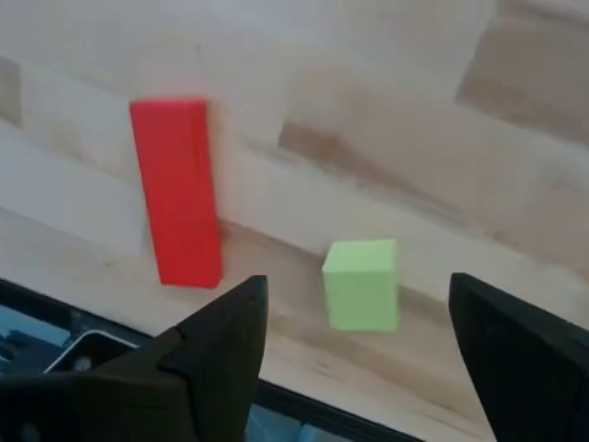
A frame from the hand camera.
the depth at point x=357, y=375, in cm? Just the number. 22.2
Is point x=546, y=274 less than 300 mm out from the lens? Yep.
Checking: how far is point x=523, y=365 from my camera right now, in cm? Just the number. 6.9
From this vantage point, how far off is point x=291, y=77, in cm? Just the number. 16.7
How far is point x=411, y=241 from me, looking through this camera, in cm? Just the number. 18.3
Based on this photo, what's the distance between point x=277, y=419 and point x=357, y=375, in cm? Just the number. 7.0
